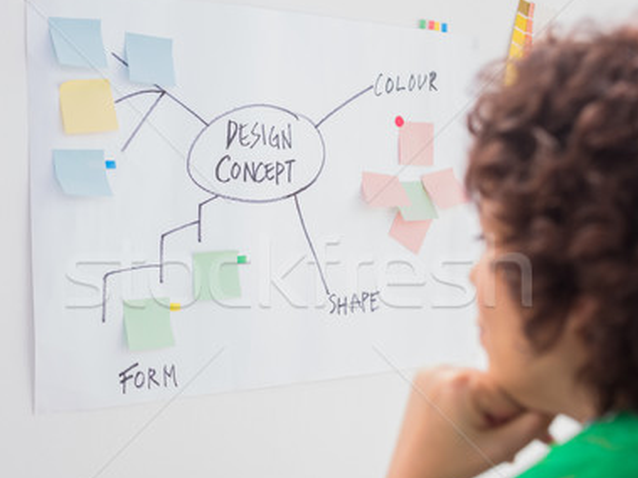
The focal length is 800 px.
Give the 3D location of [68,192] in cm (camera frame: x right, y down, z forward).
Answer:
(-38, -7, 122)

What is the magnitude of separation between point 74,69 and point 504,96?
2.67ft

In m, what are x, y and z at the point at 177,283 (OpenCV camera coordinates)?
(-0.23, 0.07, 1.31)

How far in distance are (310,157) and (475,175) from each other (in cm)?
87

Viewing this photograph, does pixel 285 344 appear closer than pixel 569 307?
No

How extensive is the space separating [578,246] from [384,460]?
1.14 metres

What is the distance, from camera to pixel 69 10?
1211 millimetres

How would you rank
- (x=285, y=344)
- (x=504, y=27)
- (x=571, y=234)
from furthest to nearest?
(x=504, y=27)
(x=285, y=344)
(x=571, y=234)

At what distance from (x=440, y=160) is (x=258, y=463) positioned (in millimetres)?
682

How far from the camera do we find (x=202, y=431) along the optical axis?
1357 millimetres

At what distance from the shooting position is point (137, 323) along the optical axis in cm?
128

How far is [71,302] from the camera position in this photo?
48.3 inches

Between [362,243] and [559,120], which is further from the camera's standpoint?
[362,243]

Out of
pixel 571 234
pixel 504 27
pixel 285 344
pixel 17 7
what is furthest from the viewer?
pixel 504 27

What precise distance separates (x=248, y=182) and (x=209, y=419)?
0.41m

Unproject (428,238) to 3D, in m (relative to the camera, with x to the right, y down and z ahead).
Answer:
(0.22, 0.00, 1.60)

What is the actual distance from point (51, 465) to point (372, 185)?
75 cm

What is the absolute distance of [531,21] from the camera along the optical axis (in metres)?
1.72

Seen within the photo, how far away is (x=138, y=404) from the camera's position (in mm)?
1294

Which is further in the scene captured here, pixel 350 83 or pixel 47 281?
pixel 350 83

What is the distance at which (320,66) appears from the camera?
4.78ft

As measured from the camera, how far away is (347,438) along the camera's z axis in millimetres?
1535

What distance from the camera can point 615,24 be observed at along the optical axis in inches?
23.9
